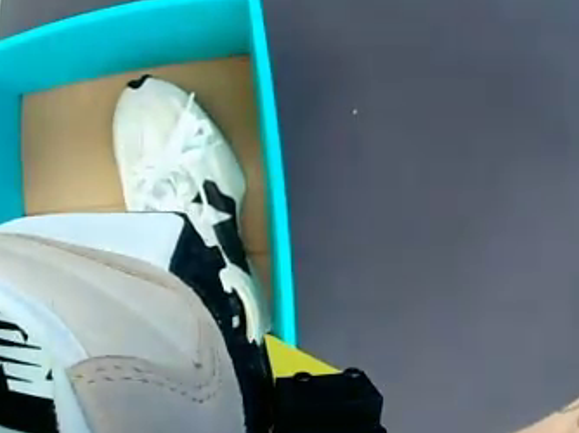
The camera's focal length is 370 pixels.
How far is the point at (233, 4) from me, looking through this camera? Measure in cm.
24.0cm

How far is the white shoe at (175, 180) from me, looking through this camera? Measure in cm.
28.8cm

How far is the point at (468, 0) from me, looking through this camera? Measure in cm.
39.0cm

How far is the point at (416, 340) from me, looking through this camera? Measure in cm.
42.0cm

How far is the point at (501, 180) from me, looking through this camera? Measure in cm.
41.5cm

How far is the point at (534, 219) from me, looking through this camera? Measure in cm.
42.7cm

